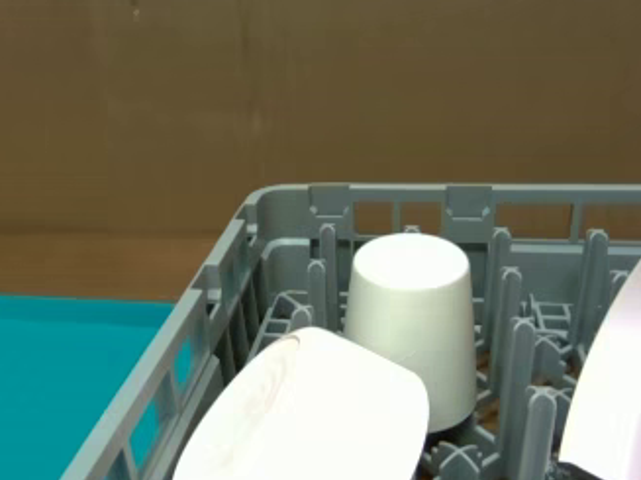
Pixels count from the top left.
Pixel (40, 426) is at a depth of 377 millimeters.
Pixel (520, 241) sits 455 millimeters from the camera.
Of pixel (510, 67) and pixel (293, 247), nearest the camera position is pixel (293, 247).
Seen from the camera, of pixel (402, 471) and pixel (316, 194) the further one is pixel (316, 194).
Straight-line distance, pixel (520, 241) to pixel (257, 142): 262 millimeters.
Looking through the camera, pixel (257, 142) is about 604 millimeters away.
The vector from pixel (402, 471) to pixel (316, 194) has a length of 271 millimeters.
